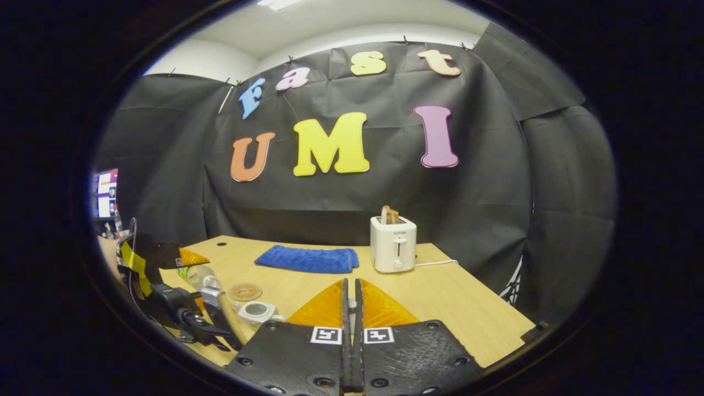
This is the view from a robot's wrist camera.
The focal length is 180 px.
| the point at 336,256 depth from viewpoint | 60.4 cm |
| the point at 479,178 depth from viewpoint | 56.6 cm |
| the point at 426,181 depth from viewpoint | 64.8 cm |
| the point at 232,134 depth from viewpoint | 89.4 cm |
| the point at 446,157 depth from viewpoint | 59.4 cm |
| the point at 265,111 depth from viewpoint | 85.1 cm |
